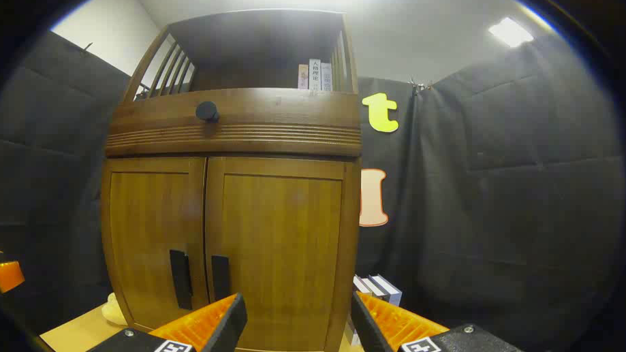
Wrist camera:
From the camera, how far is pixel (391, 97)?
Answer: Maybe 1.263 m.
From the camera, how far is the shoe cabinet seen at (232, 221)?
Answer: Maybe 0.352 m.
From the camera, how far is pixel (206, 52)?
Answer: Maybe 0.647 m.
From the camera, how far is pixel (310, 201)?
Answer: Maybe 0.369 m.
From the camera, how far is pixel (260, 250)?
Answer: Maybe 0.352 m.
From the camera, how far is pixel (136, 138)?
Answer: Maybe 0.340 m.
What's the z-distance of pixel (405, 109) from the camera?
Answer: The camera is 1.134 m from pixel (405, 109).
